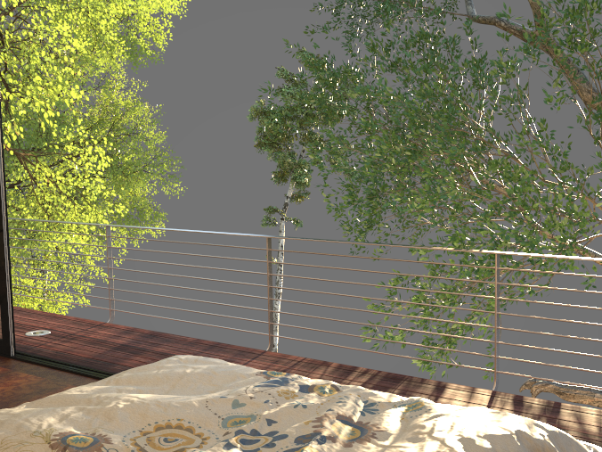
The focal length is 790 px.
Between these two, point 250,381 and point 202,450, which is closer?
point 202,450

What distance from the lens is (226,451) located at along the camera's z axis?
2.03 m

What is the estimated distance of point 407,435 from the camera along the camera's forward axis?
6.75 feet

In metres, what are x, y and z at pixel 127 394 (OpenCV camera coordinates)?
(-0.52, 0.51, 2.44)

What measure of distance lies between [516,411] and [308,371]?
1.35 meters

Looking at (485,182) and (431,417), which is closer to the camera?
(431,417)

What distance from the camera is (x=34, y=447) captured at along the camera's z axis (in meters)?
2.05

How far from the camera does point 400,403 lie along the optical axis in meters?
2.33

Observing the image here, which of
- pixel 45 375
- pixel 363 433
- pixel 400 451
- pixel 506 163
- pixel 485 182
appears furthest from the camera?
pixel 485 182

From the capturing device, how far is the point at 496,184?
10976 mm

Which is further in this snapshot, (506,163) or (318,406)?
(506,163)

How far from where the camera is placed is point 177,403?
2323 millimetres

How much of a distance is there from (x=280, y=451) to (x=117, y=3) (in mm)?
10884

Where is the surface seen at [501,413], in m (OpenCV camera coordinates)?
(0.56, 0.52, 2.16)

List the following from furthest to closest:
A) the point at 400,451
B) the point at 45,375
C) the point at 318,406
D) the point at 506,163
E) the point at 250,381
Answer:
the point at 506,163
the point at 45,375
the point at 250,381
the point at 318,406
the point at 400,451

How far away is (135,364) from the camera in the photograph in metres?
5.06

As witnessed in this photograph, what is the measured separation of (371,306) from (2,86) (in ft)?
26.9

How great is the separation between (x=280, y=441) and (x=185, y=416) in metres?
0.32

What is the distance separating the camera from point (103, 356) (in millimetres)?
5284

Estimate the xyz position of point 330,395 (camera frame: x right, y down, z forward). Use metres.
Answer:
(0.09, 0.52, 2.43)

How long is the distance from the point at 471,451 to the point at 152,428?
878 mm

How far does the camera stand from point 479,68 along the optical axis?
9.51 metres

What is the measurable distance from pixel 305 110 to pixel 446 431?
23247mm
